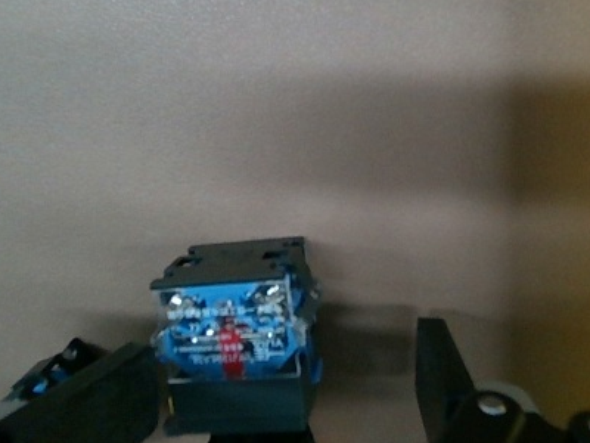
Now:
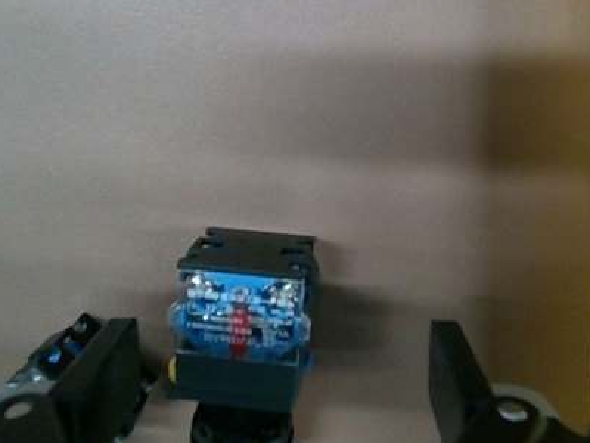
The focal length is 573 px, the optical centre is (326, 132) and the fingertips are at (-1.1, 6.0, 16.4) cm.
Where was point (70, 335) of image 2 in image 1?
[58, 363]
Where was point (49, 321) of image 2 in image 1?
[37, 346]
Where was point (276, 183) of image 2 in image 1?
[283, 202]
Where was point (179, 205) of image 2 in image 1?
[179, 224]
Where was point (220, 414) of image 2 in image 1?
out of view
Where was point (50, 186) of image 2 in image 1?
[43, 201]
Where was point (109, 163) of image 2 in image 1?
[106, 177]
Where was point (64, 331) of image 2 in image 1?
[52, 358]
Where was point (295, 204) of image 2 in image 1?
[304, 224]
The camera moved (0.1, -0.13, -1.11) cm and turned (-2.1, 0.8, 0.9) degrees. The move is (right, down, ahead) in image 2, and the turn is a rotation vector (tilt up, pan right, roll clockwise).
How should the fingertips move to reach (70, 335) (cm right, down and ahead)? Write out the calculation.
In image 1: (58, 363)
Lens distortion: small
With the camera's turn undone = (58, 363) rotated by (2.1, -0.8, -0.9) degrees = (56, 345)
Shift in x = 56 - 70 = -14 px
Pixels from centre = 56 - 326 = -270 px
Depth = (focal length · move right - pixels from centre · move ahead) / shift = (573 · 0.1 - (-270) · (-1.11)) / (-14) = (57.3 - 299.7) / (-14) = -242.4 / (-14) = 17.3 cm
Right of the camera = (x - centre x) · depth / focal length = (70 - 326) · 17.3 / 573 = -7.7 cm
Down from the camera = (y - centre y) · depth / focal length = (335 - 132) · 17.3 / 573 = 6.1 cm
Offset = (right, down, depth) - fingertips = (-7.7, 6.1, 17.3) - (-1.1, 6.0, 16.4) = (-6.6, 0.1, 0.9) cm
Between the fingers? no
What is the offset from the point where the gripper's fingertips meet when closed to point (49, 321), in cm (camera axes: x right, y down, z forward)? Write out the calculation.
In image 1: (37, 346)
Lens distortion: small
With the camera's turn undone = (37, 346) rotated by (2.1, -0.8, -0.9) degrees = (34, 328)
Shift in x = 34 - 49 = -15 px
Pixels from centre = 34 - 326 = -292 px
Depth = (focal length · move right - pixels from centre · move ahead) / shift = (573 · 0.1 - (-292) · (-1.11)) / (-15) = (57.3 - 324.12) / (-15) = -266.82 / (-15) = 17.8 cm
Right of the camera = (x - centre x) · depth / focal length = (49 - 326) · 17.8 / 573 = -8.6 cm
Down from the camera = (y - centre y) · depth / focal length = (321 - 132) · 17.8 / 573 = 5.9 cm
Offset = (right, down, depth) - fingertips = (-8.6, 5.9, 17.8) - (-1.1, 6.0, 16.4) = (-7.5, -0.1, 1.4) cm
Between the fingers? no
